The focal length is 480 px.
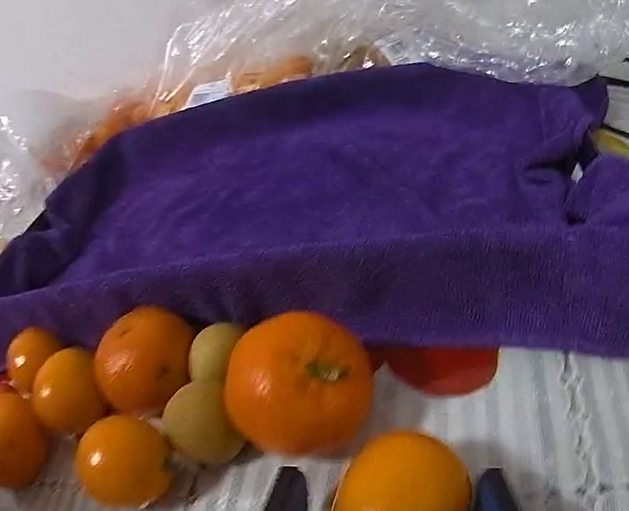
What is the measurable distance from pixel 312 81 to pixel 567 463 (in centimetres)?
28.7

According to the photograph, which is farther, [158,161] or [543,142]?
[158,161]

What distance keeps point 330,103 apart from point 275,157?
0.180ft

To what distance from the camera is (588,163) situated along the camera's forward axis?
0.595 ft

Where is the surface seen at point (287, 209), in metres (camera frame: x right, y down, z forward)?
(-0.014, -0.024, 0.246)

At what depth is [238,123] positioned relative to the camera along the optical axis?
34.3 cm

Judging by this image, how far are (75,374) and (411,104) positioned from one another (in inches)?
9.77

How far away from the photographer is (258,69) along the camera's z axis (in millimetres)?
396

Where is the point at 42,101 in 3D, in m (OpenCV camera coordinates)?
(-0.285, -0.173, 0.425)

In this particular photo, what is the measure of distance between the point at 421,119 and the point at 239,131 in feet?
0.43

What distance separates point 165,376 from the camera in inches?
6.12

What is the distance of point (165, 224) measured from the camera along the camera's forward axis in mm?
277

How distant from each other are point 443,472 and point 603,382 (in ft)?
0.23

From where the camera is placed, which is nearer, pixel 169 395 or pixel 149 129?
pixel 169 395

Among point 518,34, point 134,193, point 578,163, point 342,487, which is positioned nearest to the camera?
point 342,487

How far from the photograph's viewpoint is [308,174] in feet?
0.89

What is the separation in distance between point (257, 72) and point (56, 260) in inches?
8.79

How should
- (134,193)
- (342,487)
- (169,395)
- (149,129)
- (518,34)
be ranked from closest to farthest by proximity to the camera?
(342,487) → (169,395) → (518,34) → (134,193) → (149,129)

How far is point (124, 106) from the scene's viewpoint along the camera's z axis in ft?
1.53

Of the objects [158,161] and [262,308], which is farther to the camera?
[158,161]

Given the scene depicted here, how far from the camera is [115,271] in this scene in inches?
10.02

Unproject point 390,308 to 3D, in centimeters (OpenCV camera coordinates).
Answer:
(2.5, 1.7, 15.3)

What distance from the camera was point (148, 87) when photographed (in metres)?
0.47
